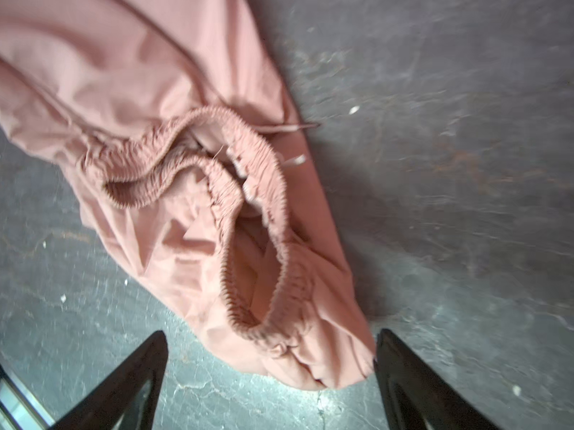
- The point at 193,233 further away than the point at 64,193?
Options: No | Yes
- No
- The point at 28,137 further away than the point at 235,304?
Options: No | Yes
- Yes
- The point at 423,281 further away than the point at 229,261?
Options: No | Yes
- Yes
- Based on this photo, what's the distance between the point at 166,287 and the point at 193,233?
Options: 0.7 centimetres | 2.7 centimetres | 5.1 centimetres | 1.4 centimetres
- 5.1 centimetres
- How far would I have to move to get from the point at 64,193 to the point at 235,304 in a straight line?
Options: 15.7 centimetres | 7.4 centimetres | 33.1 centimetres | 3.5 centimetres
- 33.1 centimetres
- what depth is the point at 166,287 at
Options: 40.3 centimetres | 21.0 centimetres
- 21.0 centimetres
